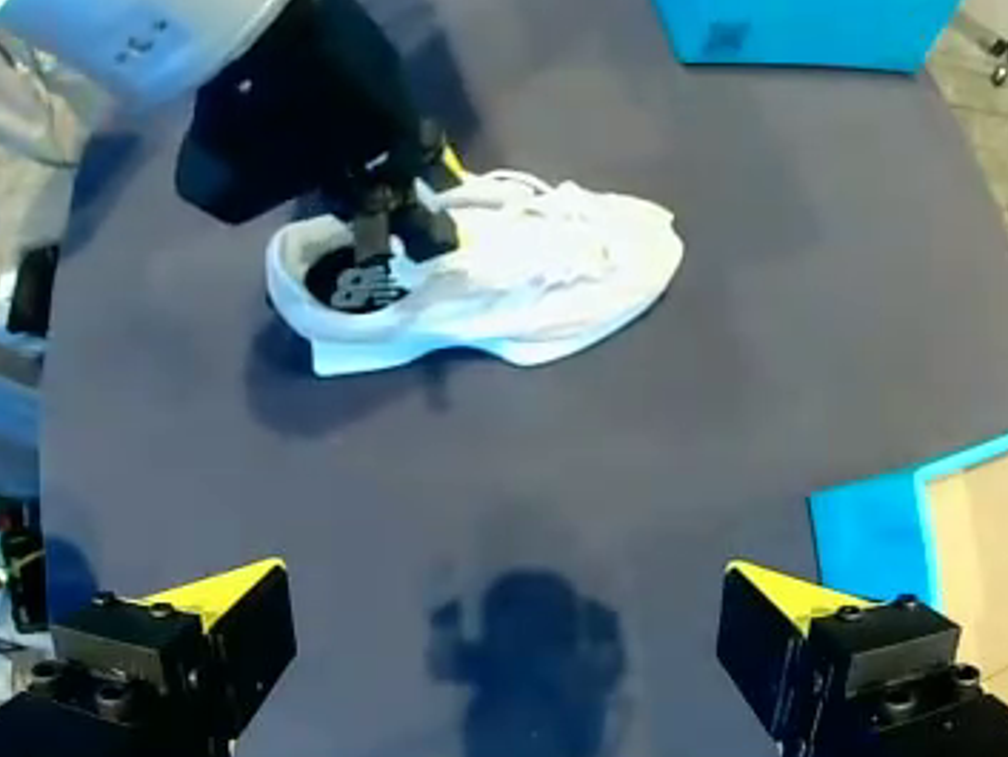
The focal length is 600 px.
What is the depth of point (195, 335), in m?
0.453
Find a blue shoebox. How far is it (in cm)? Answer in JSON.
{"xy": [872, 9], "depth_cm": 43.2}
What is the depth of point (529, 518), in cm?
40.8
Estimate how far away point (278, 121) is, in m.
0.201
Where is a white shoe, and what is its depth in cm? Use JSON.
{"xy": [555, 267], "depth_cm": 37.7}
